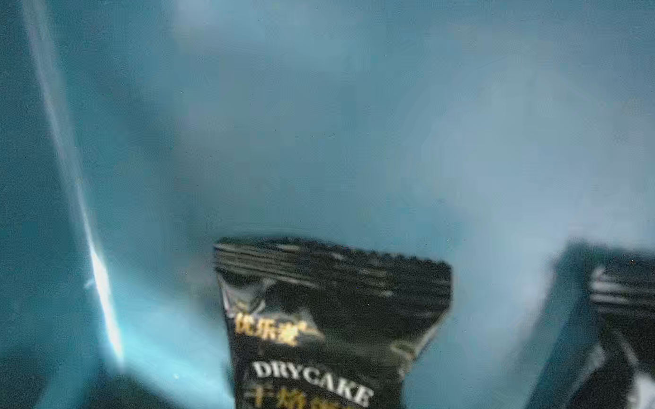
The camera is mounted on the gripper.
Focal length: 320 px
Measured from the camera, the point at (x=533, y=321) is 75 mm away.
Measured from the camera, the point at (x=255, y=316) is 76 mm away.
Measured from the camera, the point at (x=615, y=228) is 66 mm away.
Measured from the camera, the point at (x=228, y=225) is 80 mm away.
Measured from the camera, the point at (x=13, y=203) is 72 mm away.
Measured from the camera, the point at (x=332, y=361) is 76 mm away.
